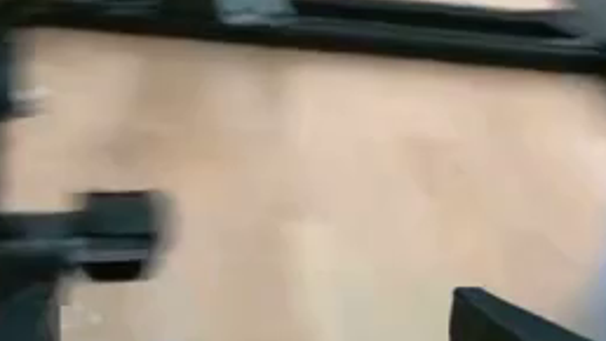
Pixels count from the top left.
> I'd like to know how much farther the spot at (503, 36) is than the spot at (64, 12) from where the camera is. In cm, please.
9.5
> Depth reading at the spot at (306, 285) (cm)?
44.0
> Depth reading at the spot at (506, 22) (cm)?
72.9
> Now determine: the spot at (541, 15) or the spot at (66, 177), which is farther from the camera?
spot at (541, 15)
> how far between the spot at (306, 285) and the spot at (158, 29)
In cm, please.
28.9
